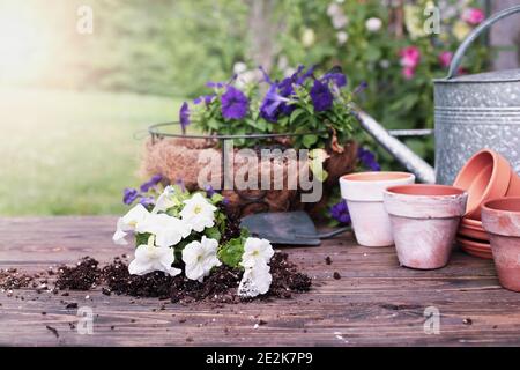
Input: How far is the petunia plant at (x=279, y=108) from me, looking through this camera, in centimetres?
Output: 140.5 centimetres
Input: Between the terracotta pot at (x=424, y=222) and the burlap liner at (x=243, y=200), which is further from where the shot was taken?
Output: the burlap liner
